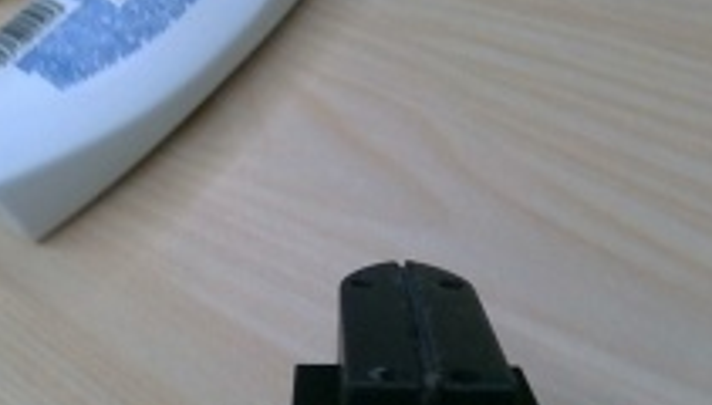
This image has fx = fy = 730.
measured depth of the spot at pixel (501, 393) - 3 inches
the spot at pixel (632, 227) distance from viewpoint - 7 inches
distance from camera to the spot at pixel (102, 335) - 7 inches
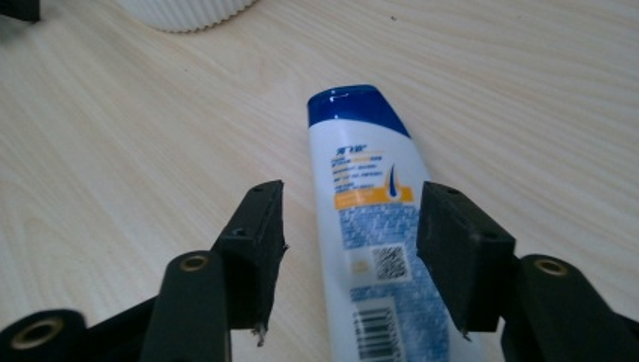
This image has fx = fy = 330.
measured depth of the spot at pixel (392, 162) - 6 inches
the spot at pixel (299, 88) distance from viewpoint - 9 inches
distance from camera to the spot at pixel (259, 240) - 3 inches
